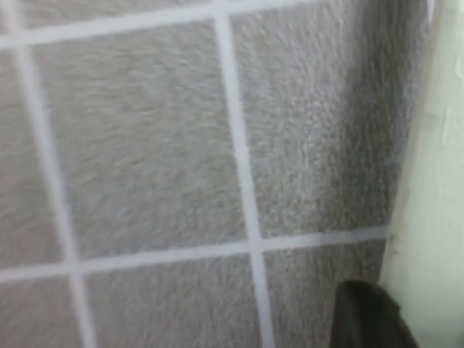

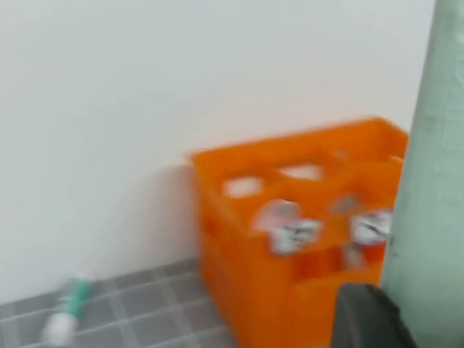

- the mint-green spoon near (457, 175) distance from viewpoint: 11 centimeters
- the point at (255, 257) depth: 46 centimeters
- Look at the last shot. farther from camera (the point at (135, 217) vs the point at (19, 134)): the point at (135, 217)
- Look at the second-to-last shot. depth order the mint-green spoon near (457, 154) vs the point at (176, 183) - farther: the point at (176, 183)
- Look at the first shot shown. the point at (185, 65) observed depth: 13 centimeters
